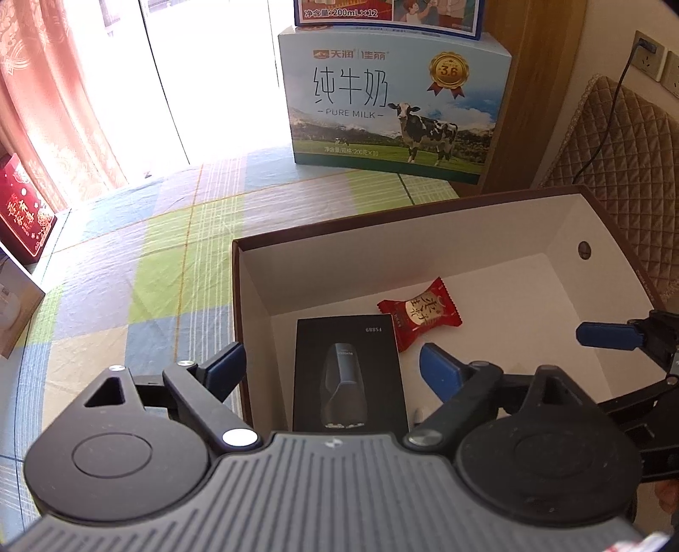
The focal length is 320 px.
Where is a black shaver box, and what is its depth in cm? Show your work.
Location: (347, 370)
Edges: (294, 372), (400, 377)
Size in pixels = √((400 − 294)² + (377 − 372)²) = 106 px
Actual size ≈ 7.9 cm
Depth = focal length × actual size / size in pixels = 320 × 7.9 / 106 = 23.8 cm
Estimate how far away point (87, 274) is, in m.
0.354
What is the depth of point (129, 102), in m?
1.046
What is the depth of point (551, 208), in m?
0.262
